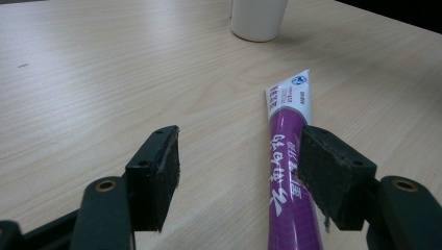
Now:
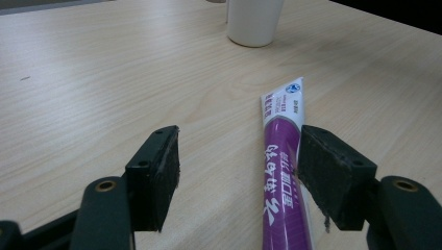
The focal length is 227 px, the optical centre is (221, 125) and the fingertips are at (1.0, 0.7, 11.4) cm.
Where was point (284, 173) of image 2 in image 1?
[292, 162]
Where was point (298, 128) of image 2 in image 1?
[305, 119]
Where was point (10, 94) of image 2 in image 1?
[8, 80]
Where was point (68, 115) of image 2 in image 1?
[66, 102]
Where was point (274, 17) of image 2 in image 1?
[279, 13]
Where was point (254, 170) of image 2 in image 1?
[259, 162]
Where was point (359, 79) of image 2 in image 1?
[364, 76]
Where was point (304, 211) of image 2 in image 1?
[312, 204]
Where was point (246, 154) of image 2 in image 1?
[250, 146]
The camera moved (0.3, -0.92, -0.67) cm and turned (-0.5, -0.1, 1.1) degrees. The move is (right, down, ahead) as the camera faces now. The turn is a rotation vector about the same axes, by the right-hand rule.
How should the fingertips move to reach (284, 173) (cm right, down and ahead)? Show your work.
Match in image 1: (292, 162)
Lens distortion: small
Corrected for the turn = (292, 162) rotated by (0.5, 0.1, -1.1) degrees = (293, 159)
Shift in y = 159 - 173 = -14 px
Pixels from centre = 159 - 125 = 34 px
Depth = (focal length * move down - pixels from centre * move ahead) / shift = (227 * (-0.92) - 34 * (-0.67)) / (-14) = (-208.84 - (-22.78)) / (-14) = -186.06 / (-14) = 13.3 cm
Right of the camera = (x - centre x) * depth / focal length = (284 - 221) * 13.3 / 227 = 3.7 cm
Down from the camera = (y - centre y) * depth / focal length = (173 - 125) * 13.3 / 227 = 2.8 cm
Offset = (right, down, depth) - fingertips = (3.7, 2.8, 13.3) - (1.0, 0.7, 11.4) = (2.7, 2.1, 1.9) cm
Would closing now pinch that exact spot? no
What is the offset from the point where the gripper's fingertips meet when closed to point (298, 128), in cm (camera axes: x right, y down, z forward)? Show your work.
Match in image 1: (305, 119)
Lens distortion: small
Corrected for the turn = (305, 119) rotated by (0.5, 0.1, -1.1) degrees = (305, 115)
Shift in y = 115 - 128 = -13 px
Pixels from centre = 115 - 125 = -10 px
Depth = (focal length * move down - pixels from centre * move ahead) / shift = (227 * (-0.92) - (-10) * (-0.67)) / (-13) = (-208.84 - 6.7) / (-13) = -215.54 / (-13) = 16.6 cm
Right of the camera = (x - centre x) * depth / focal length = (298 - 221) * 16.6 / 227 = 5.6 cm
Down from the camera = (y - centre y) * depth / focal length = (128 - 125) * 16.6 / 227 = 0.2 cm
Offset = (right, down, depth) - fingertips = (5.6, 0.2, 16.6) - (1.0, 0.7, 11.4) = (4.6, -0.5, 5.2) cm
Would closing now pinch that exact spot? no
